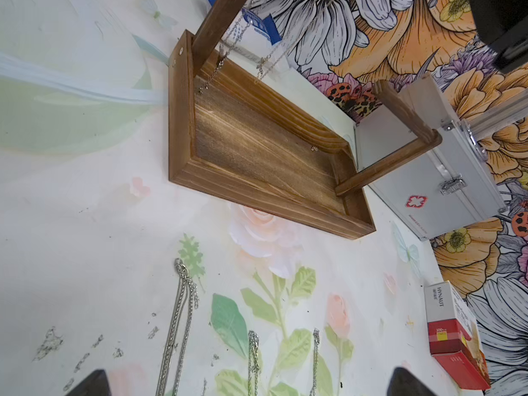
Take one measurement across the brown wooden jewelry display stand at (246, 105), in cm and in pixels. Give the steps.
Real size ≈ 31.8 cm
Edge pixels: (174, 48), (366, 200)
Apparent size = sqrt((366 - 174)^2 + (200 - 48)^2) = 245 px
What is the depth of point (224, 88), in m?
0.341
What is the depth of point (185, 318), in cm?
21.2
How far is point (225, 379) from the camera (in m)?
0.215
